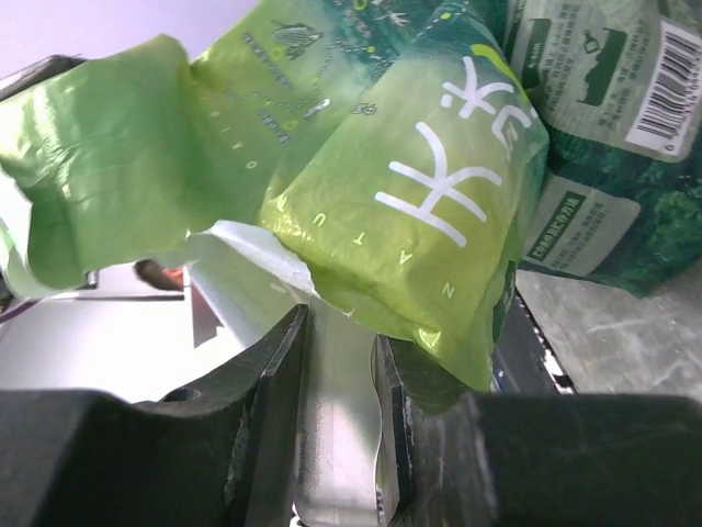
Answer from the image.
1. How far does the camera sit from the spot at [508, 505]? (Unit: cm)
About 2.9cm
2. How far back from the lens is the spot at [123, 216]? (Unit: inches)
About 5.6in
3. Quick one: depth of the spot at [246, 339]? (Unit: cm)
About 14.1cm
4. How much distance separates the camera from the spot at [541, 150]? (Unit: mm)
About 127mm
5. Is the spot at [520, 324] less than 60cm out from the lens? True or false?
True
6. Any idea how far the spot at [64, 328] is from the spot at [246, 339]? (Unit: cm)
About 321.2cm
